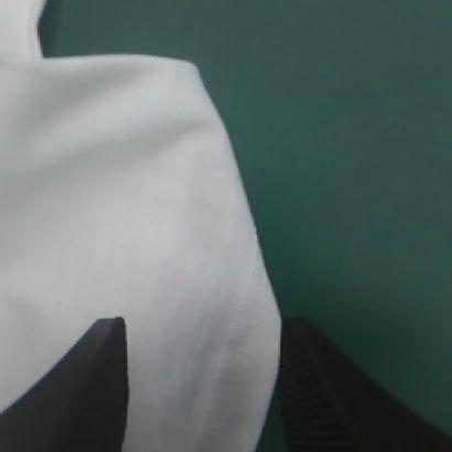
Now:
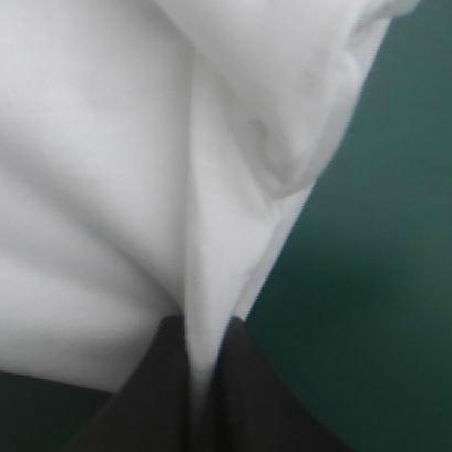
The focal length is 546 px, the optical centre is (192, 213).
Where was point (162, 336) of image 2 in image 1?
on the gripper
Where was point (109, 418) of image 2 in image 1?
on the gripper
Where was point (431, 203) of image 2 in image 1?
out of view
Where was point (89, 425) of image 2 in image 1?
on the gripper
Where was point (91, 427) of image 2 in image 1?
on the gripper
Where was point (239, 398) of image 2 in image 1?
on the gripper
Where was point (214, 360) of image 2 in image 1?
on the gripper
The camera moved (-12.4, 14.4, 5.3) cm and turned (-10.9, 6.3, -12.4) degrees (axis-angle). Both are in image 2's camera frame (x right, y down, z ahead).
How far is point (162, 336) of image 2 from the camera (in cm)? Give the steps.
Match in image 1: it moves with the camera, so can't triangulate
Depth ~ 10.7 cm
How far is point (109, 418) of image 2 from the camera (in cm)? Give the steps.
Match in image 1: it moves with the camera, so can't triangulate
Depth ~ 8.0 cm
